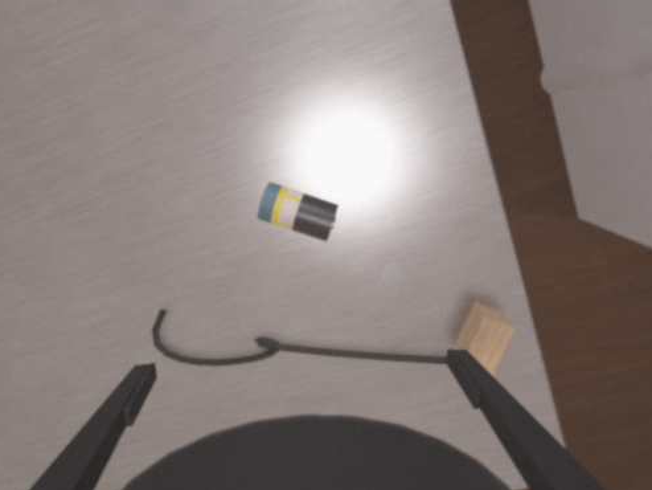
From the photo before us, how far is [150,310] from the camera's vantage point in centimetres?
46.7

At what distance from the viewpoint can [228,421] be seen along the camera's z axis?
0.49 metres

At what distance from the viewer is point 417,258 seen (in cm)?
43.5

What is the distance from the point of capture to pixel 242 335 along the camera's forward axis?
46.5 cm

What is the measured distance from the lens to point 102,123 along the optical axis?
1.421ft

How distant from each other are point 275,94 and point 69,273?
0.842 feet

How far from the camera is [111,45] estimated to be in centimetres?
41.8

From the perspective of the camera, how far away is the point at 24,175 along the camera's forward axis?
449 millimetres

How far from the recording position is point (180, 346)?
47.3 centimetres

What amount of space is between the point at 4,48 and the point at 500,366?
0.51 metres

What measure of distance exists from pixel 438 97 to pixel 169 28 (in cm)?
22.5

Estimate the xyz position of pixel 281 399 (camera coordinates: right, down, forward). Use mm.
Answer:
(-44, 149, 475)

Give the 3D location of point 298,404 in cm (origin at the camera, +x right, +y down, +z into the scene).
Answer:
(-2.7, 15.4, 47.5)
